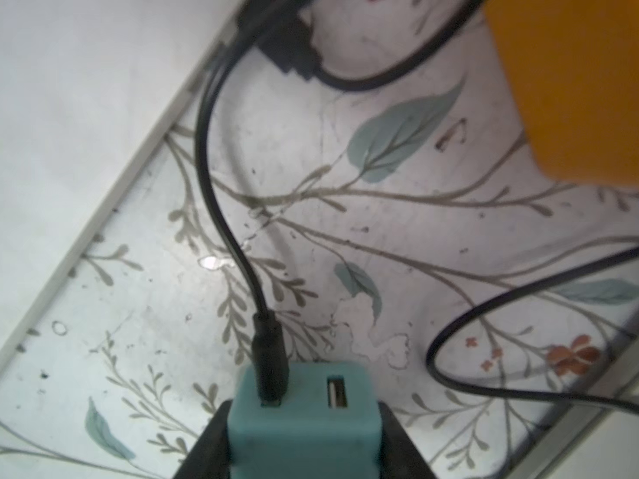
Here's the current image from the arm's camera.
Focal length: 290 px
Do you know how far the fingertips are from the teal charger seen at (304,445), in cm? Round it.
2 cm
